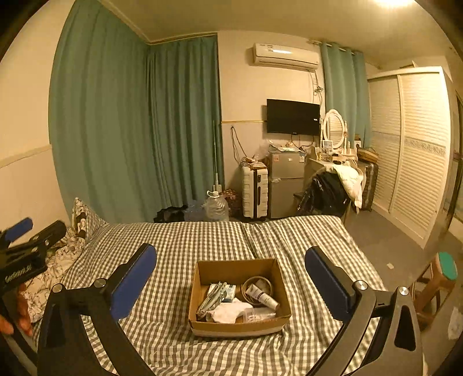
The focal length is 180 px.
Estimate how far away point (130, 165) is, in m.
1.550
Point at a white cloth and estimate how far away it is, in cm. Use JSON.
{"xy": [225, 312], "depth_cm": 34.2}
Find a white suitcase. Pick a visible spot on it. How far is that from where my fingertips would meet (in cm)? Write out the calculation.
Where the fingertips would meet: at (232, 242), depth ≈ 12.9 cm
White suitcase: at (254, 175), depth ≈ 185.5 cm
Forward = object depth − fingertip depth = 185.5 − 12.9 = 172.6 cm
Right of the fingertips ≈ 24.7 cm
Down from the fingertips ≈ -22.5 cm
Straight-line distance = √(forward² + right² + down²) = √(172.6² + 24.7² + (-22.5)²) = 175.8 cm
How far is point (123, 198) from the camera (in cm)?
141.0
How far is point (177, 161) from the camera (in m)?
2.250
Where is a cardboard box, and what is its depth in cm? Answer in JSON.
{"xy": [208, 272], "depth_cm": 45.2}
